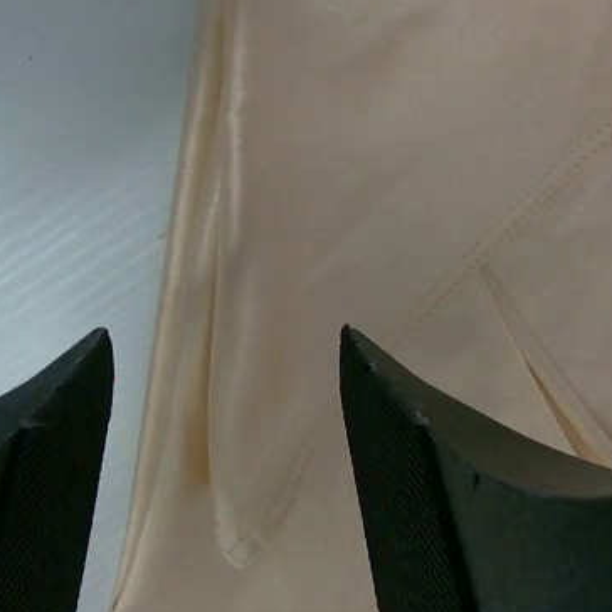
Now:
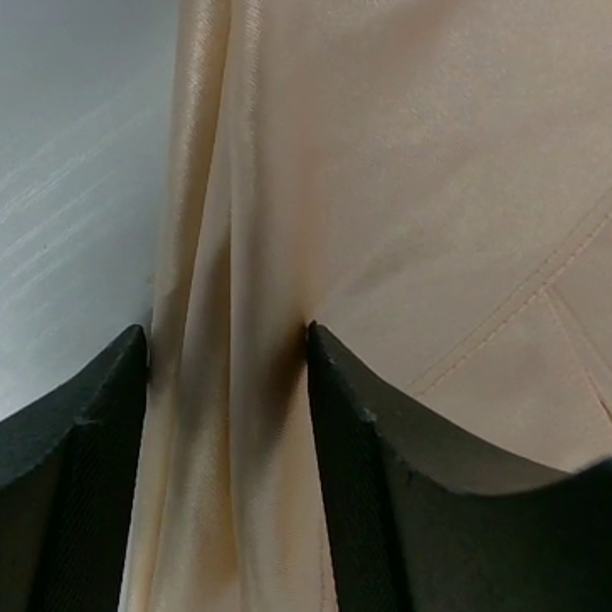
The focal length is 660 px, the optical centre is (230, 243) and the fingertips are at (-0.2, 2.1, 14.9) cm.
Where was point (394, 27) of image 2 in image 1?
[357, 59]
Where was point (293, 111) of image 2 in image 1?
[274, 121]
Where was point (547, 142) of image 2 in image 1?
[480, 149]
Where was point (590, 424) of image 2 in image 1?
[520, 386]
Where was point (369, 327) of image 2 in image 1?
[333, 295]
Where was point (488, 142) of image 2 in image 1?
[432, 148]
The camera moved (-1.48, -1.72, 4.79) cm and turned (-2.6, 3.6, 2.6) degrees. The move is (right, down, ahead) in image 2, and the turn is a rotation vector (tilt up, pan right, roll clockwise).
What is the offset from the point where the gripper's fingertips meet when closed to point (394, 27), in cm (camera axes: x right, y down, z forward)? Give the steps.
Same point in image 1: (357, 59)
Lens distortion: small
With the camera's turn undone = (357, 59) rotated by (2.6, -3.6, -2.6) degrees = (307, 24)
Shift in x = 307 - 394 = -87 px
Pixels from centre = 307 - 230 = 77 px
Depth = (focal length * move right - pixels from centre * move ahead) / shift = (660 * (-1.48) - 77 * 4.79) / (-87) = (-976.8 - 368.83) / (-87) = -1345.63 / (-87) = 15.5 cm
Right of the camera = (x - centre x) * depth / focal length = (394 - 230) * 15.5 / 660 = 3.9 cm
Down from the camera = (y - centre y) * depth / focal length = (27 - 243) * 15.5 / 660 = -5.1 cm
From the fingertips = (right, down, depth) - fingertips = (3.9, -5.1, 15.5) - (-0.2, 2.1, 14.9) = (4.1, -7.2, 0.6) cm
Is that point where the fingertips would close? no
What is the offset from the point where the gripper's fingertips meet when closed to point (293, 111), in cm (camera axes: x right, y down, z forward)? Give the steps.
Same point in image 1: (274, 121)
Lens distortion: small
With the camera's turn undone = (274, 121) rotated by (2.6, -3.6, -2.6) degrees = (226, 89)
Shift in x = 226 - 293 = -67 px
Pixels from centre = 226 - 230 = -4 px
Depth = (focal length * move right - pixels from centre * move ahead) / shift = (660 * (-1.48) - (-4) * 4.79) / (-67) = (-976.8 - (-19.16)) / (-67) = -957.64 / (-67) = 14.3 cm
Right of the camera = (x - centre x) * depth / focal length = (293 - 230) * 14.3 / 660 = 1.4 cm
Down from the camera = (y - centre y) * depth / focal length = (111 - 243) * 14.3 / 660 = -2.9 cm
From the fingertips = (right, down, depth) - fingertips = (1.4, -2.9, 14.3) - (-0.2, 2.1, 14.9) = (1.6, -5.0, -0.6) cm
Is that point where the fingertips would close? no
